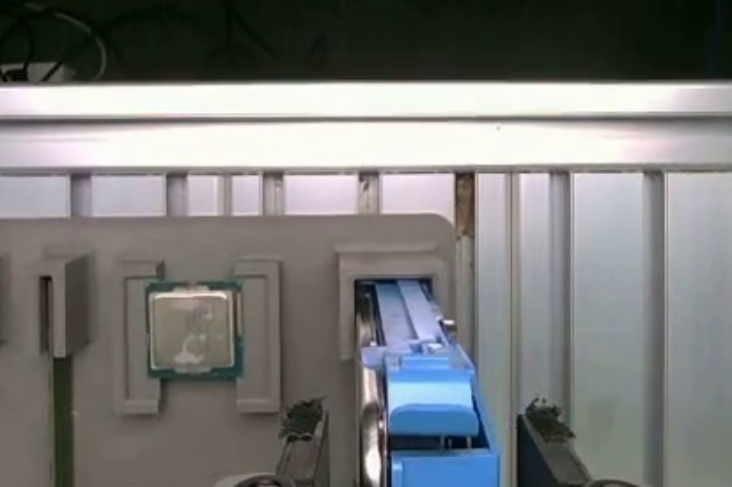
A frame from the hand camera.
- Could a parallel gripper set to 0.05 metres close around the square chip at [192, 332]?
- Yes.
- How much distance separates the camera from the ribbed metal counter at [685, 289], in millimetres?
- 294 millimetres.
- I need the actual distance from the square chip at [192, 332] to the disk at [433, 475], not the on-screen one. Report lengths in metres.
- 0.159 metres.
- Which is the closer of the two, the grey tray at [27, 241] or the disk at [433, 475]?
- The disk.
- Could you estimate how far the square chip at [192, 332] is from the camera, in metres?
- 0.269 metres.
